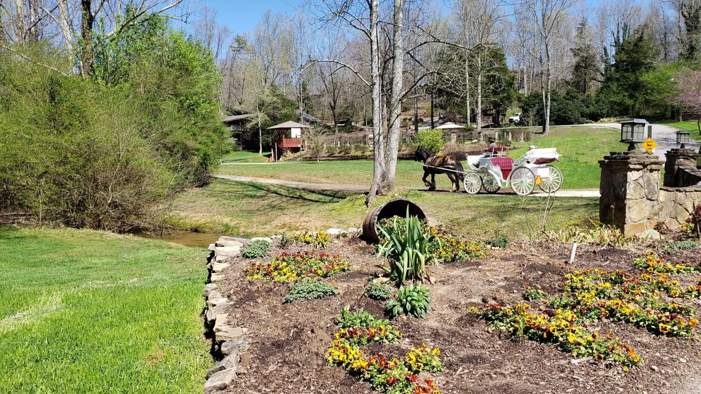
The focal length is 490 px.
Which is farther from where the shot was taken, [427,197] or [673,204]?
[427,197]

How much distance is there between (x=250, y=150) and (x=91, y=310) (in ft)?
160

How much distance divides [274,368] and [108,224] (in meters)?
12.8

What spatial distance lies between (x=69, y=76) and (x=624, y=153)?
584 inches

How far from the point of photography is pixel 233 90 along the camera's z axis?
72.6 metres

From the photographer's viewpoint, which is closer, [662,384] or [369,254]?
[662,384]

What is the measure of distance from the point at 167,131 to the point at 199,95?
4.52 metres

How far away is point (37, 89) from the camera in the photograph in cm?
1375

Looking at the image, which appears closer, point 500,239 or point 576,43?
point 500,239

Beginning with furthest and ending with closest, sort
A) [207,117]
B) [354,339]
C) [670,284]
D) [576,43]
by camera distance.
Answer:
[576,43]
[207,117]
[670,284]
[354,339]

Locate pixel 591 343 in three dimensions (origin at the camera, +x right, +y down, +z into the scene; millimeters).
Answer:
(1740, 1064, 3561)

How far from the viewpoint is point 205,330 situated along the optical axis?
5.05m

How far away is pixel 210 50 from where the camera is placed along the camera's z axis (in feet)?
82.9

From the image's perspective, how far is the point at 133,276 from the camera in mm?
8391

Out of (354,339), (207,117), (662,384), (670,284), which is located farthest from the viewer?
(207,117)

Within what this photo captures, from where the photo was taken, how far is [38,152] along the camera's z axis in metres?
12.9

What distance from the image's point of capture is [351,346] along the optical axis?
147 inches

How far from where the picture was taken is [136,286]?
729cm

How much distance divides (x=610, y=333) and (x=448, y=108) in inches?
1797

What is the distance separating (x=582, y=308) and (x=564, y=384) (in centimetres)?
120

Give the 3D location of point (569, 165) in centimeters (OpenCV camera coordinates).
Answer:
(941, -134, 2116)

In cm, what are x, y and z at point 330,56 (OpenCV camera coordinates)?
(-68, -480, 1683)

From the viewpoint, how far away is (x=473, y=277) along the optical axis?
5383 millimetres
